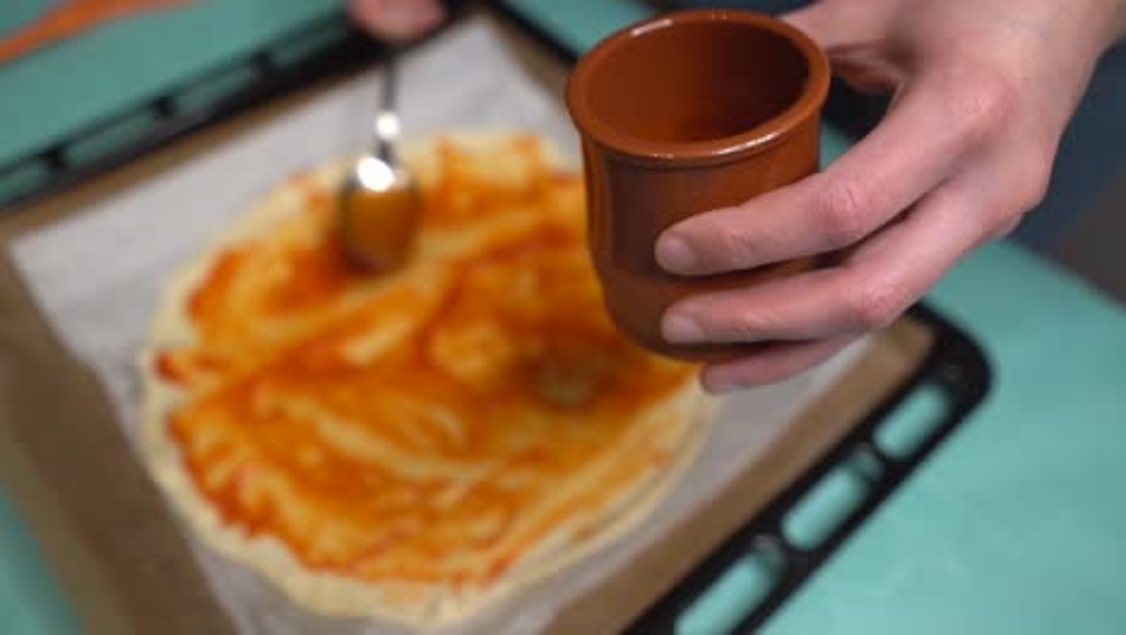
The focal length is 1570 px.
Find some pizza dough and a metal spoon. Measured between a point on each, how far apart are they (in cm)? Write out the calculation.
Pizza dough: at (412, 393), depth ≈ 67.1 cm
Metal spoon: at (381, 193), depth ≈ 72.9 cm
Difference across the image ≈ 9.2 cm
Depth difference = 72.9 - 67.1 = 5.8 cm
Straight-line distance = √(difference across the image² + depth difference²) = √(9.2² + 5.8²) = 10.9 cm
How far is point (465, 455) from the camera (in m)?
0.64
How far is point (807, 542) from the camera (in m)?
0.58
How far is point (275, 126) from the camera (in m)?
0.78
